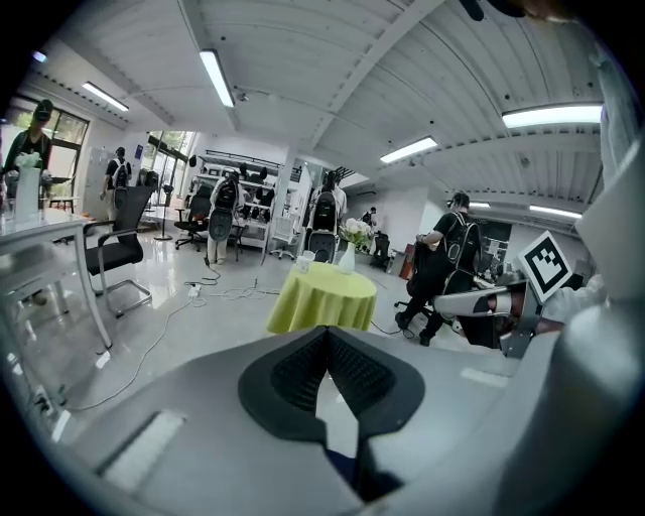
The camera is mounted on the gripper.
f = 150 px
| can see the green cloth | true |
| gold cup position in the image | not in the image |
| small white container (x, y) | (x=305, y=263) |
